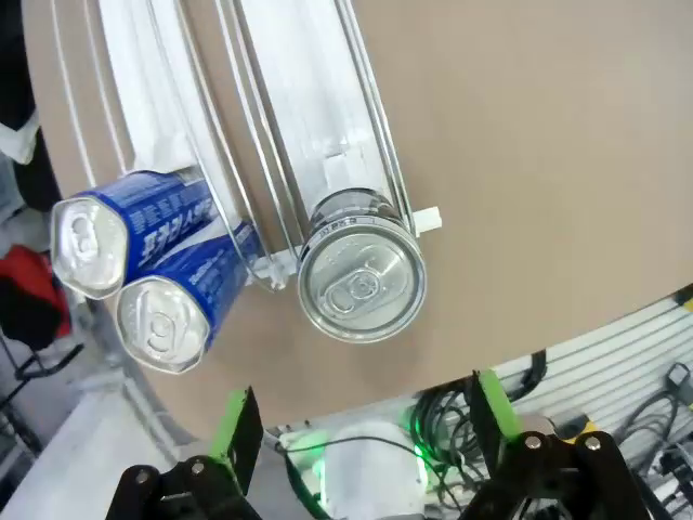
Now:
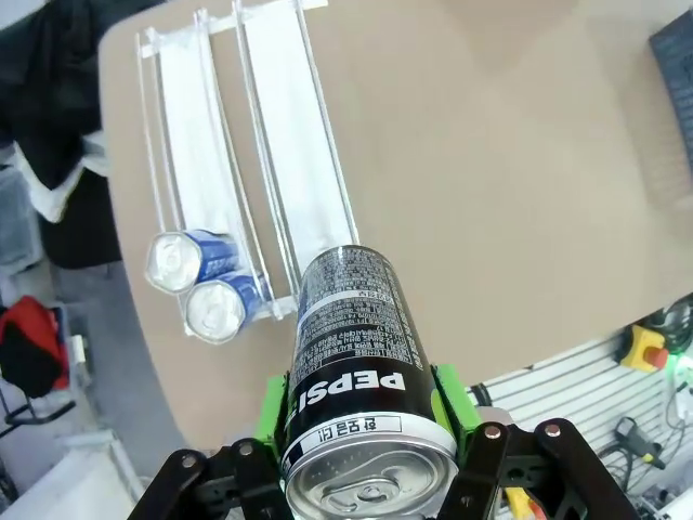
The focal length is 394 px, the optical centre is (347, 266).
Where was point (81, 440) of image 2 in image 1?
[94, 382]
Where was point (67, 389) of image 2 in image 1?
[71, 335]
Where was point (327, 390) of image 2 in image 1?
moved
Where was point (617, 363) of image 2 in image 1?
[678, 304]
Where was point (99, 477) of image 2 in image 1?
[115, 419]
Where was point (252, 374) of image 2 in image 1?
[251, 352]
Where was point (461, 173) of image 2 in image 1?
[536, 63]
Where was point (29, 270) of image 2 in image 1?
[18, 214]
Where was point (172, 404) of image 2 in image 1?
[156, 392]
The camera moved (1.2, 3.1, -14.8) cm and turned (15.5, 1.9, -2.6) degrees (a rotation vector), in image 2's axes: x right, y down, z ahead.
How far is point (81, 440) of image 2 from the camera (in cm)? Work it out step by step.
Same point in image 1: (94, 382)
Lens distortion: too large to triangulate
Depth ≈ 134.1 cm
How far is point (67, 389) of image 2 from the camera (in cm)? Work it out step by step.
Same point in image 1: (71, 335)
Lens distortion: too large to triangulate
Depth ≈ 115.1 cm
